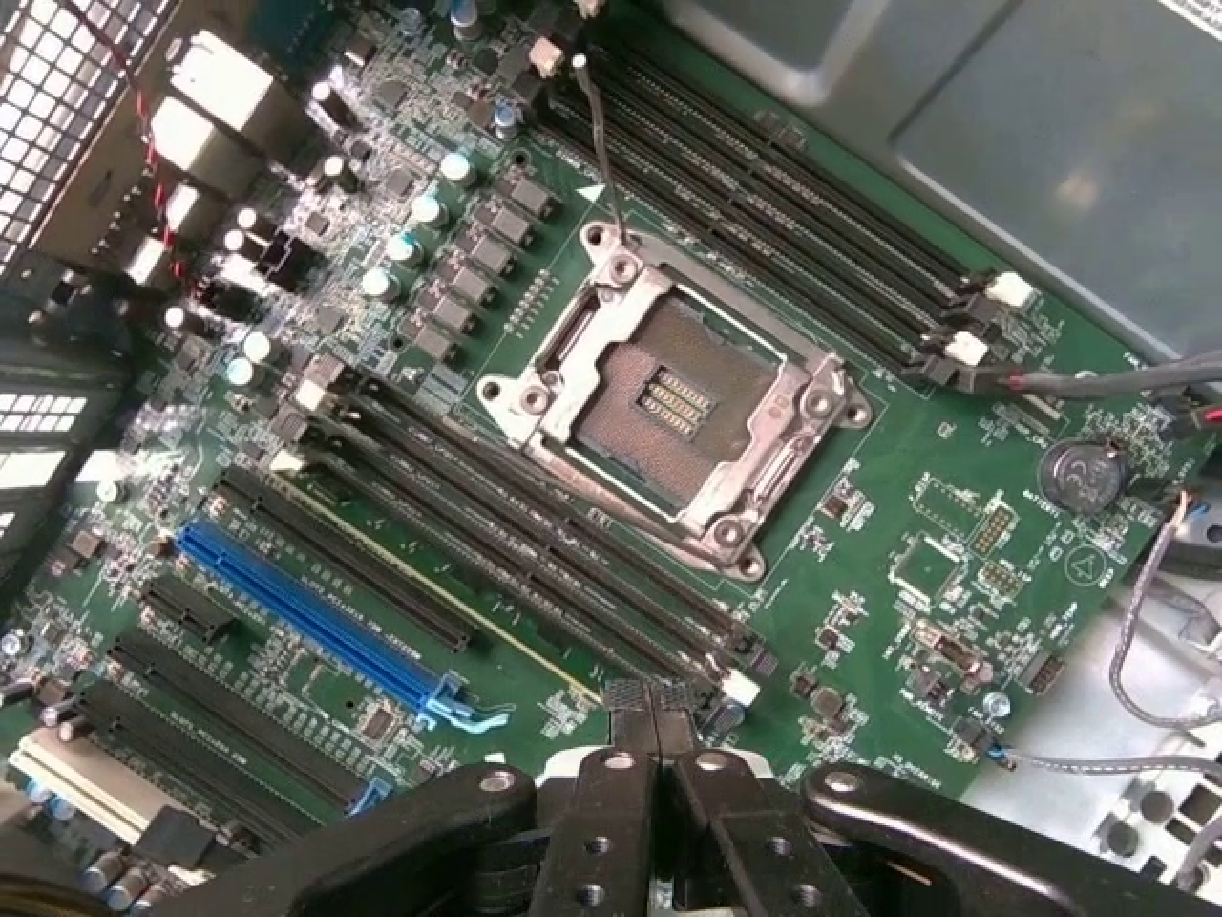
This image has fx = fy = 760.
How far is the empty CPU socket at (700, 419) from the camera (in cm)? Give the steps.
Actual span: about 8.3 cm
Endpoints: (556, 320), (790, 481)
Span in the image = sqrt((790 - 556)^2 + (481 - 320)^2) = 284 px
Distance from the camera = focal length * actual span / span in the image = 760 * 8.3 / 284 = 22.2 cm
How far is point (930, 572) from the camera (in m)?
0.23
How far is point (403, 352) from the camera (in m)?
0.23
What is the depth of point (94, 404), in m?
0.22
